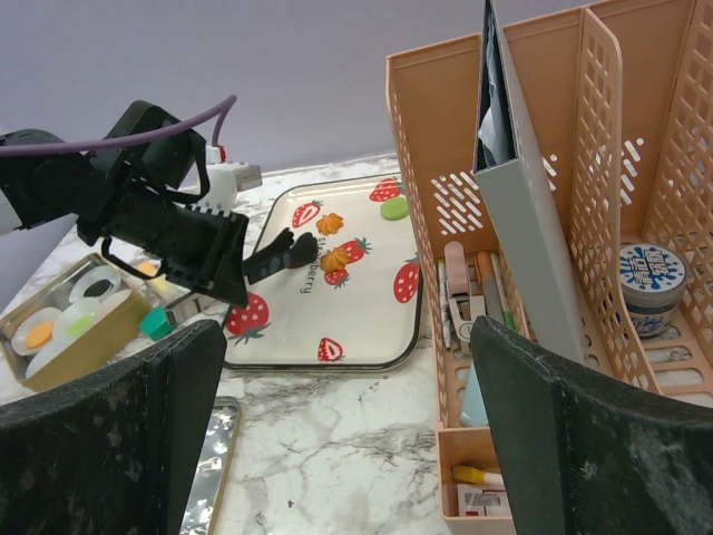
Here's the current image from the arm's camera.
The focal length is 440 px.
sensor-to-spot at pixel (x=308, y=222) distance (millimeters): 702
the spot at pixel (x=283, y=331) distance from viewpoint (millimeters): 562
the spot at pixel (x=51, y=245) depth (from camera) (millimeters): 928
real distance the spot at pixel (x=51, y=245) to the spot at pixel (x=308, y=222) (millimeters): 623
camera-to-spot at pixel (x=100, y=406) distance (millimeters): 82
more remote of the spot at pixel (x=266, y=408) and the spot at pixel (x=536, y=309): spot at pixel (x=266, y=408)
